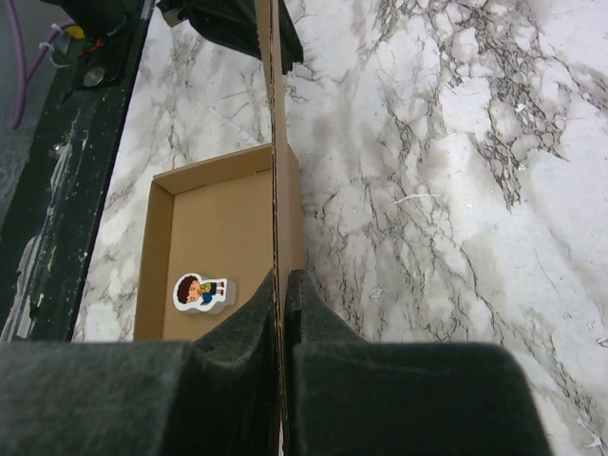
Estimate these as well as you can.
Input: width check, the small cartoon-figure sticker at (197, 294) vs 15 mm: is it wider
(yes/no)
Output: yes
Input: In the real world, how long is the small cartoon-figure sticker at (197, 294) (millimeters)? Leave out the unit.
Output: 50
Input: Please report the distance between the lens and the small cartoon-figure sticker at (197, 294). Use millimeters. Leave out the unit.
Output: 297
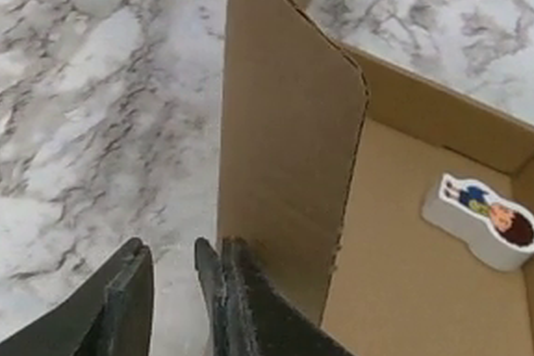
Input: width check, the small cartoon-child sticker at (495, 227) vs 14 mm: is it wider
(yes/no)
Output: yes
Input: In the real world, how long is the small cartoon-child sticker at (495, 227) (millimeters)? Leave out the unit.
Output: 48
Input: Please report the distance between the lens and the small cartoon-child sticker at (495, 227). Use millimeters. Leave out the unit.
Output: 313
